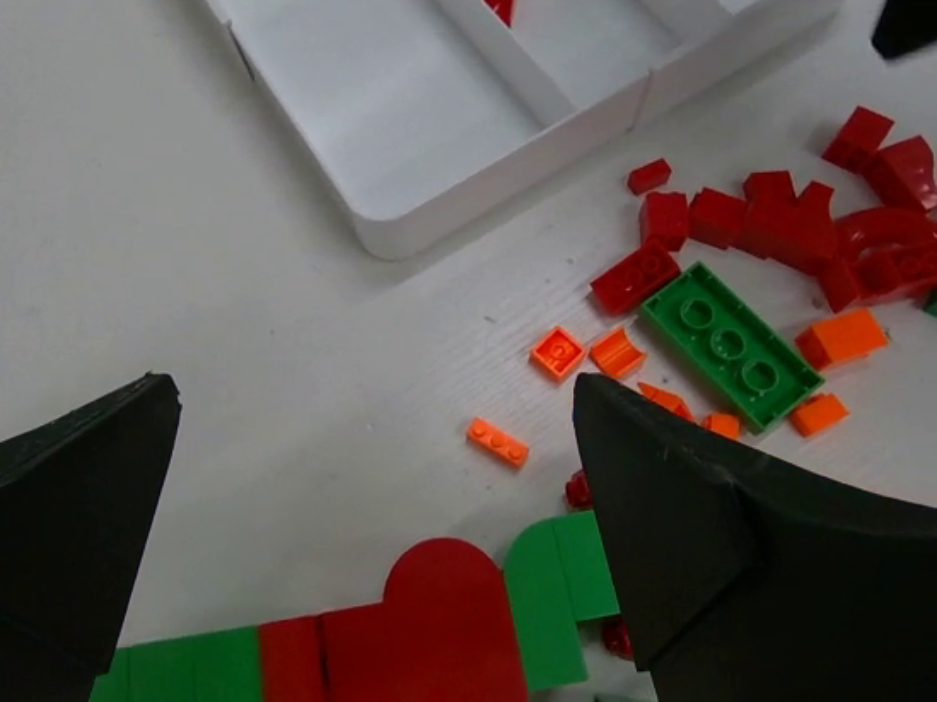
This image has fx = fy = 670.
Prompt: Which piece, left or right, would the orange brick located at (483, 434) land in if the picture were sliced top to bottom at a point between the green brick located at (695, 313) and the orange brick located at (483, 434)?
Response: Left.

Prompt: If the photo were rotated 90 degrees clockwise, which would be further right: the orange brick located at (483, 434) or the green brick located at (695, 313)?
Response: The green brick.

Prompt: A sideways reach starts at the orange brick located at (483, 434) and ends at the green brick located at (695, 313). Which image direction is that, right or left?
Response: Right.

